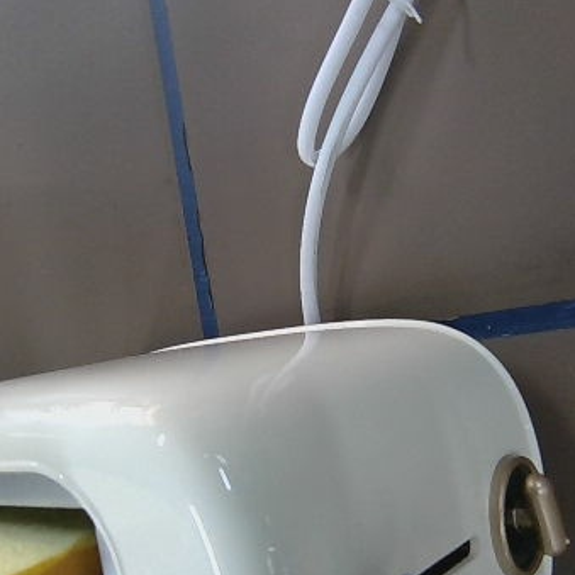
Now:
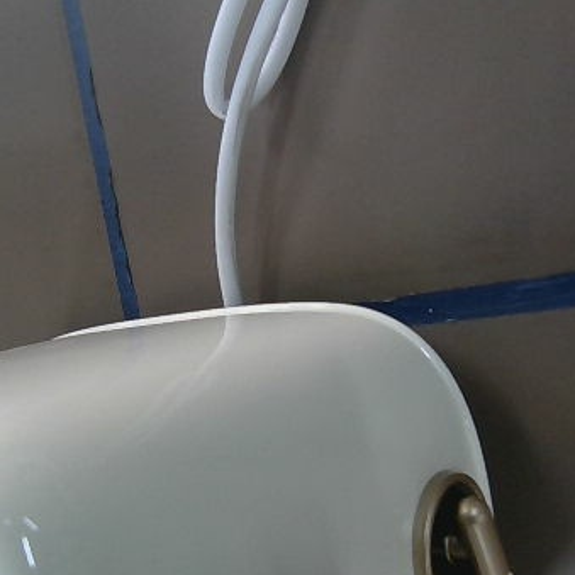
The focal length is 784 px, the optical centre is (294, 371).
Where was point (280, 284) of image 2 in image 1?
[353, 305]
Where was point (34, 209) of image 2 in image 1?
[121, 243]
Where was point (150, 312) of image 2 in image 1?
[231, 332]
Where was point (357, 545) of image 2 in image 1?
[449, 504]
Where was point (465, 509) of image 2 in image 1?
[531, 483]
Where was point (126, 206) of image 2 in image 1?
[211, 240]
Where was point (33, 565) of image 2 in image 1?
[229, 489]
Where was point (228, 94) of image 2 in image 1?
[318, 146]
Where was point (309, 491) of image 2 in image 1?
[414, 456]
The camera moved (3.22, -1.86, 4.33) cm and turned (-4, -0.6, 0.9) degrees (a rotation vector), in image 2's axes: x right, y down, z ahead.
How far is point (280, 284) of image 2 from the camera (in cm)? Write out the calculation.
In image 1: (353, 305)
Lens distortion: small
Corrected for the turn = (353, 305) rotated by (4, 0.6, -0.9) degrees = (360, 248)
Shift in x = 360 - 280 = 80 px
Pixels from centre = 360 - 294 = 66 px
Depth = (focal length · move right - pixels from centre · move ahead) / shift = (784 · 3.22 - 66 · 4.33) / 80 = (2524.48 - 285.78) / 80 = 2238.7 / 80 = 28.0 cm
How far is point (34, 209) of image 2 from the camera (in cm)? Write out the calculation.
In image 1: (121, 243)
Lens distortion: small
Corrected for the turn = (121, 243) rotated by (4, 0.6, -0.9) degrees = (125, 189)
Shift in x = 125 - 34 = 91 px
Pixels from centre = 125 - 294 = -169 px
Depth = (focal length · move right - pixels from centre · move ahead) / shift = (784 · 3.22 - (-169) · 4.33) / 91 = (2524.48 - (-731.77)) / 91 = 3256.25 / 91 = 35.8 cm
